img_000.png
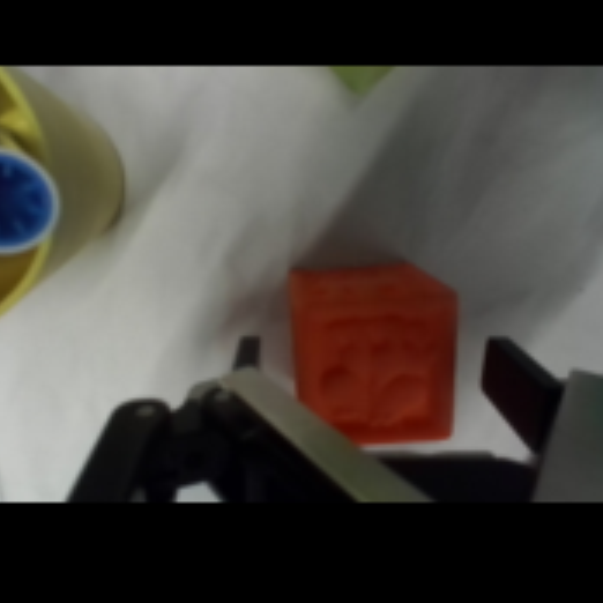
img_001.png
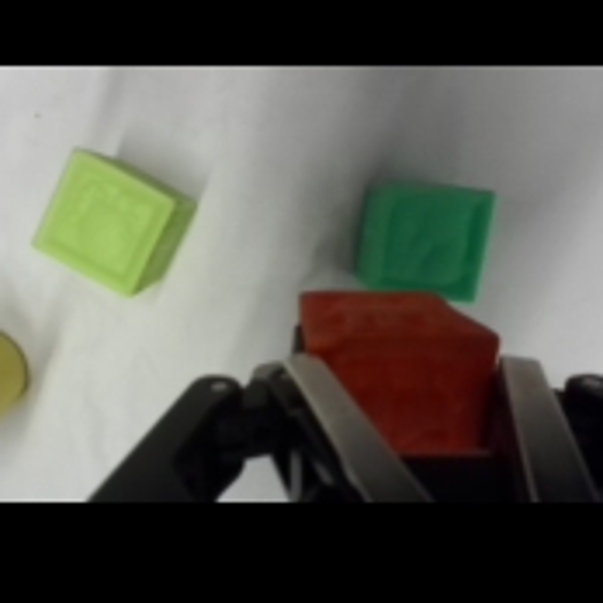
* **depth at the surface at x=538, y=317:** 27.0 cm.
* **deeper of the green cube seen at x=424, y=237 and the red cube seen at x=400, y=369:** The green cube.
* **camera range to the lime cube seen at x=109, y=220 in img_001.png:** 20.3 cm.
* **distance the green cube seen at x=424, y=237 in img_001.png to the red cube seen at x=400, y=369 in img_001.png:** 10.1 cm.
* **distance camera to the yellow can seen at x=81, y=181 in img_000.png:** 11.6 cm.
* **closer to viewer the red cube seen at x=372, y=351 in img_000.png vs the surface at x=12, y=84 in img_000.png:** The surface at x=12, y=84 in img_000.png.
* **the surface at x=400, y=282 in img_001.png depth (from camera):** 20.8 cm.
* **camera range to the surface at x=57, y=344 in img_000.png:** 19.0 cm.
